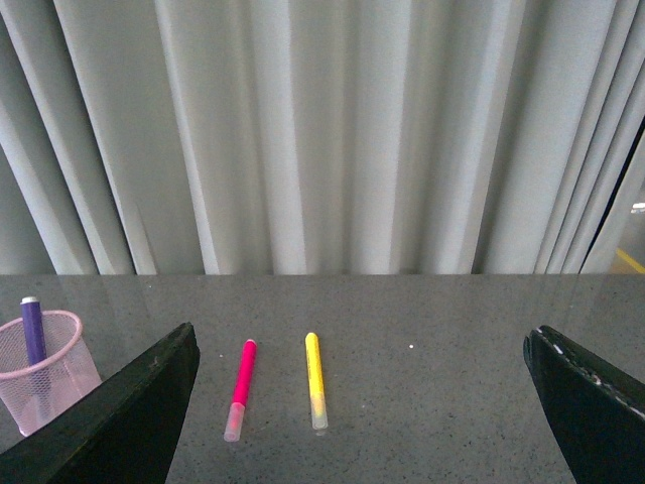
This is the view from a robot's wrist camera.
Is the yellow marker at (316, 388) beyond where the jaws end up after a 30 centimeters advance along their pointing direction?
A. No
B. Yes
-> A. No
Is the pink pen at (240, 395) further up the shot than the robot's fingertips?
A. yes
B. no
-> B. no
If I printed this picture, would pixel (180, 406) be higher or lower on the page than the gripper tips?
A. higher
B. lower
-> B. lower
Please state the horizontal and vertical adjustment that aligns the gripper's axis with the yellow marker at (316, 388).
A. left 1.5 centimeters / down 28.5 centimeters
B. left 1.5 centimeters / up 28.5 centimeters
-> A. left 1.5 centimeters / down 28.5 centimeters
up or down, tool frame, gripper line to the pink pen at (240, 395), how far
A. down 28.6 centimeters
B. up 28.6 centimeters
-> A. down 28.6 centimeters
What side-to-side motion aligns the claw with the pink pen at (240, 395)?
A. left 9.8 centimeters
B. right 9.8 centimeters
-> A. left 9.8 centimeters
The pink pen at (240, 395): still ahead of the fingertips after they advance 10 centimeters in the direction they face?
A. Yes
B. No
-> A. Yes
